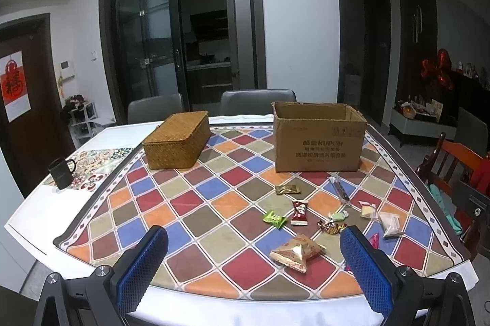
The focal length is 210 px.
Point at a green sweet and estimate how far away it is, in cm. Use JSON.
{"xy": [274, 218], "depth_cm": 40.0}
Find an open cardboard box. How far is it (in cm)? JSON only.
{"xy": [319, 144], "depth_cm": 49.4}
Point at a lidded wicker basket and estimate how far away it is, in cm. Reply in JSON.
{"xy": [176, 144], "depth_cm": 55.1}
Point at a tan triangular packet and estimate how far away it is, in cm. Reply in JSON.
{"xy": [297, 252], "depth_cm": 30.4}
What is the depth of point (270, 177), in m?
0.537
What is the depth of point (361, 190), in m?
0.469
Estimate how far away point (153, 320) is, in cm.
23.4
